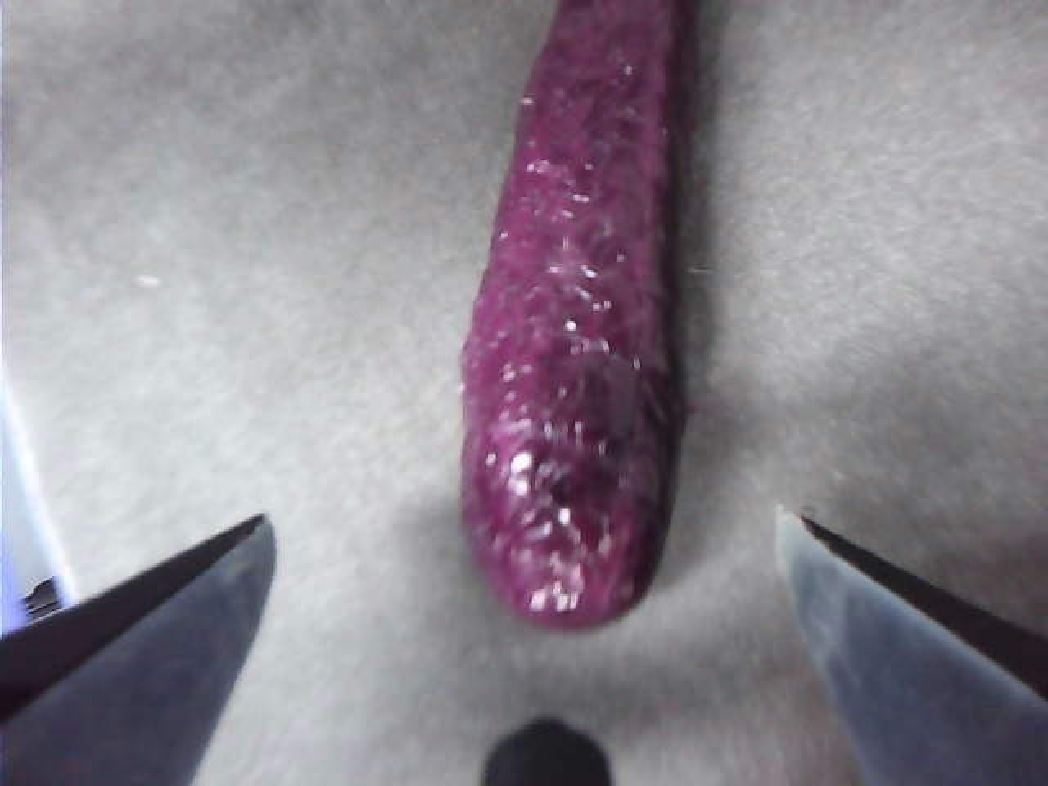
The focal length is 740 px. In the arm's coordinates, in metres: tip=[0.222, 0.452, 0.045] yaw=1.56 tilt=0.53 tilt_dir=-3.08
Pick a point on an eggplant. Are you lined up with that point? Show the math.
Eggplant: at (573, 408)
Where the gripper would land: (536, 532)
Offset right in the image ≈ 0.007 m
Offset up in the image ≈ 0.022 m
Image right, in the arm's axes = (cos(yaw), sin(yaw)) = (cos(1.56), sin(1.56)) = (0.011, 1.000)
Image up, in the arm's axes = (-sin(yaw), cos(yaw)) = (-1.000, 0.011)
Move = offset right × image right + offset up × image up = 0.007 × (0.011, 1.000) + 0.022 × (-1.000, 0.011) = (-0.022, 0.007) m
Target = tip + move = (0.222, 0.452) + (-0.022, 0.007) = (0.200, 0.459) m
Distance to move = √((-0.022)² + 0.007²) = 0.023 m
Lined up (within 0.02 m)? 0.023 ≥ 0.02, so no
